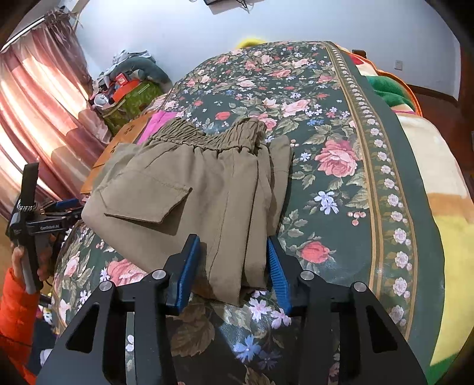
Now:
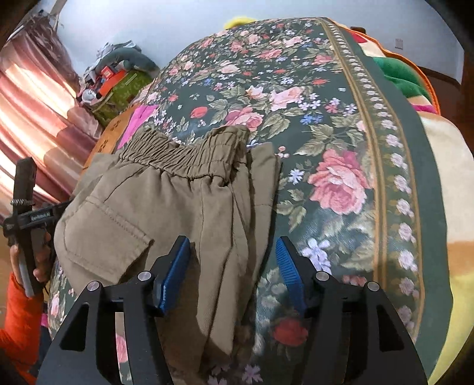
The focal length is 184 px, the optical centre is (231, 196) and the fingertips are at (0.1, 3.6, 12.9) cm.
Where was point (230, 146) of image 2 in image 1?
[253, 130]
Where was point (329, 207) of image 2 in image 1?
[332, 173]
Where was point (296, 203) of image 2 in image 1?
[306, 172]
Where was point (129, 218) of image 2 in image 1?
[168, 177]
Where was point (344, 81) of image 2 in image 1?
[342, 95]
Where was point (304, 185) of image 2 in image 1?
[312, 162]
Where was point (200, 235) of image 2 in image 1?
[231, 181]
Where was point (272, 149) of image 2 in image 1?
[287, 140]
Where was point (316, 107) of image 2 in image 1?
[319, 114]
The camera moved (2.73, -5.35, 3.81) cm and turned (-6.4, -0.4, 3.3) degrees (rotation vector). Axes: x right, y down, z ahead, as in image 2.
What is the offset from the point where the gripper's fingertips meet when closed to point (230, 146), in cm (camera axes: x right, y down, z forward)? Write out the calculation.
Match in image 1: (253, 130)
Lens distortion: small
Without the rotation = (253, 130) rotated by (6.4, 0.4, -3.3) degrees = (251, 104)
Parallax in y = 104 − 146 = -42 px
Pixels from centre = 104 − 196 = -92 px
Depth = (focal length × move down − pixels from centre × move ahead) / parallax = (184 × (-5.35) − (-92) × 3.81) / (-42) = (-984.4 − (-350.52)) / (-42) = -633.88 / (-42) = 15.1 cm
Right of the camera ≈ -0.2 cm
Down from the camera ≈ -4.2 cm
From the fingertips = (right, down, depth) − fingertips = (-0.2, -4.2, 15.1) − (0.1, 3.6, 12.9) = (-0.3, -7.8, 2.2) cm
If I closed now, would that point be between the fingertips? no
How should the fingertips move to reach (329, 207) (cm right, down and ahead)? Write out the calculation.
Match in image 1: (332, 173)
Lens distortion: too large to triangulate
Estimated depth ≈ 11.6 cm
Right of the camera ≈ 6.9 cm
Down from the camera ≈ 0.7 cm
From the fingertips = (right, down, depth) − fingertips = (6.9, 0.7, 11.6) − (0.1, 3.6, 12.9) = (6.8, -2.9, -1.3) cm
If I closed now, would that point be between the fingertips? no
